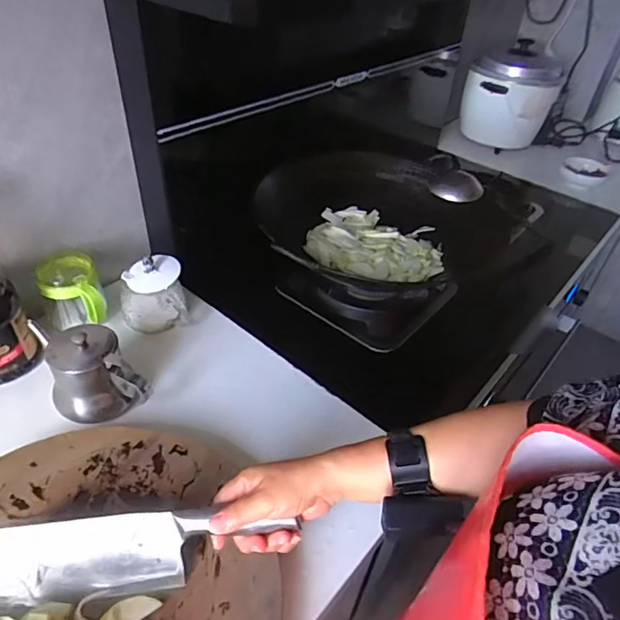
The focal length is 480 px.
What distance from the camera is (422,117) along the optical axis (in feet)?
4.740

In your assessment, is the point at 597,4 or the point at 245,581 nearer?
the point at 245,581

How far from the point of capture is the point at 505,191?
1.133m

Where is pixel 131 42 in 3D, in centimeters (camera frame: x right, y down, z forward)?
(-22.7, -34.1, 61.2)

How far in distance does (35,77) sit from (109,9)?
12.6 cm

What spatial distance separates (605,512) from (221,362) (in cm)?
57.0

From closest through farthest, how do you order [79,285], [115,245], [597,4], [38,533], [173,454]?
[38,533]
[173,454]
[79,285]
[115,245]
[597,4]

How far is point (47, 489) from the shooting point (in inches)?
20.23

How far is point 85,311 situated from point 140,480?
1.033 feet

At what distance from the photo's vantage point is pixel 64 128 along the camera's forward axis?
65.2cm

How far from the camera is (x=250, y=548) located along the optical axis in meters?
0.447

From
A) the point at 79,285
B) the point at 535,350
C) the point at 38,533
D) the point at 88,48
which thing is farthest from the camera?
the point at 535,350

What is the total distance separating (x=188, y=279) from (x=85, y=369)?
1.660ft

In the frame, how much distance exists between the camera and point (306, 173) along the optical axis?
885mm

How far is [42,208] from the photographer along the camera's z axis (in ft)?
2.269

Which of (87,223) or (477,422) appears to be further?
(87,223)

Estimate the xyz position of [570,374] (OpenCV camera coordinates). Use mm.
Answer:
(1127, 279, 2080)

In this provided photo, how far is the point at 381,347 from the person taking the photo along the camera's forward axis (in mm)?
766

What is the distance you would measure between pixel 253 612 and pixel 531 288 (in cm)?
91.6

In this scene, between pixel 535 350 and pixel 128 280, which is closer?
pixel 128 280

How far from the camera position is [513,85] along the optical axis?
1.222 meters

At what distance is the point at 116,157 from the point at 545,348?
40.37 inches

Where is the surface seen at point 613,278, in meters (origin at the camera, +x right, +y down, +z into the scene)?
(1.133, -0.118, 1.794)
